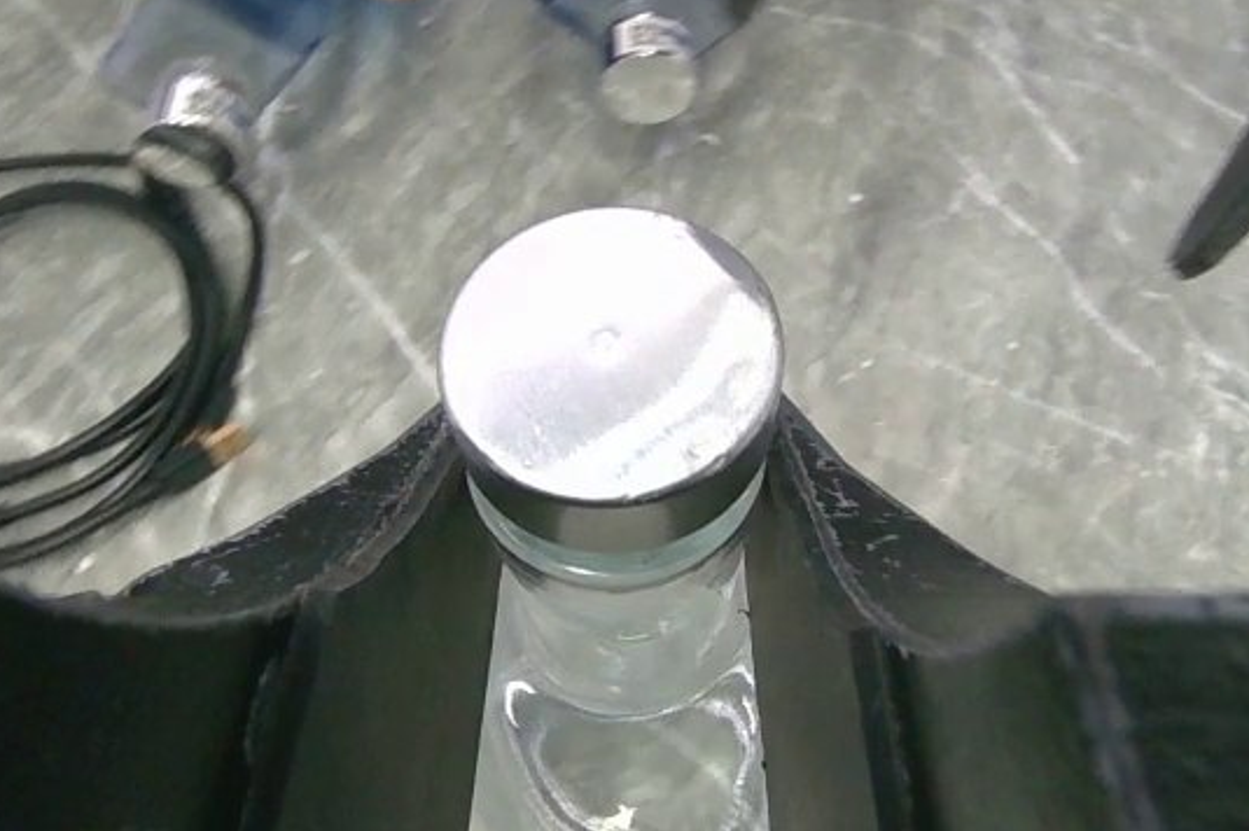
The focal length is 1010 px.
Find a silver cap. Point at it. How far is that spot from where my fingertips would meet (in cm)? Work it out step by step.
Where the fingertips would meet: at (633, 400), depth ≈ 14.9 cm
Silver cap: at (612, 367), depth ≈ 9.4 cm
Forward = object depth - fingertip depth = 9.4 - 14.9 = -5.5 cm
Right of the fingertips ≈ 0.0 cm
Down from the fingertips ≈ -0.9 cm
Straight-line distance = √(forward² + right² + down²) = √((-5.5)² + 0.0² + (-0.9)²) = 5.6 cm
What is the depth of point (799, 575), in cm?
8.6
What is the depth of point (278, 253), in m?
0.399
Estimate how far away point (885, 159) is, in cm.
43.0
